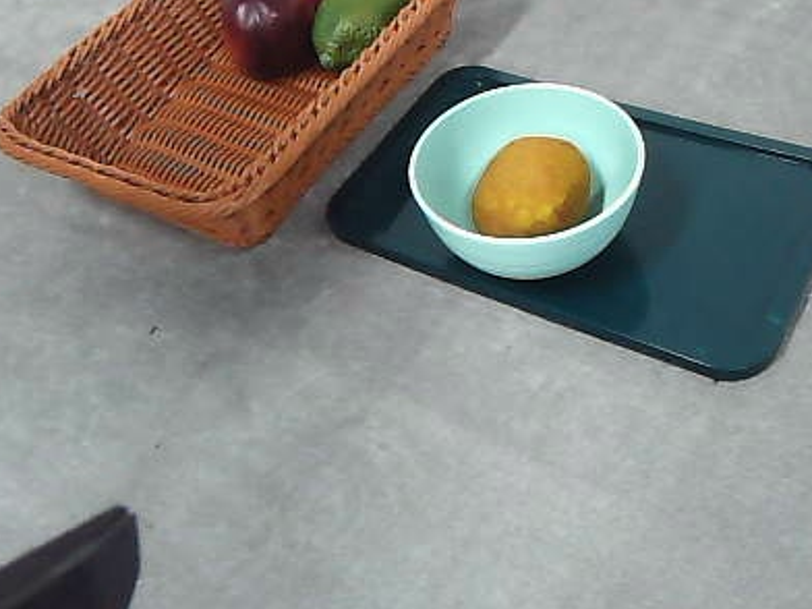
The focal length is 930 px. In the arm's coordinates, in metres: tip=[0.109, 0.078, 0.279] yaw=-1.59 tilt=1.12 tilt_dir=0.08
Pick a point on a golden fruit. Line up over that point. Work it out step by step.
Golden fruit: at (533, 185)
Going straight down, the gripper lands: below the picture
Gap right in the picture: about -0.011 m
Gap up in the picture: about 0.307 m
Picture right, in the arm's axes = (cos(yaw), sin(yaw)) = (cos(-1.59), sin(-1.59)) = (-0.019, -1.000)
Picture up, in the arm's axes = (-sin(yaw), cos(yaw)) = (1.000, -0.019)
Move = gap right * picture right + gap up * picture up = -0.011 * (-0.019, -1.000) + 0.307 * (1.000, -0.019) = (0.307, 0.005) m
New position = tip + move = (0.109, 0.078) + (0.307, 0.005) = (0.416, 0.083) m
Length of the move = sqrt(0.307^2 + 0.005^2) = 0.307 m
Already lined up (within 0.02 m)? 0.307 >= 0.02, so no
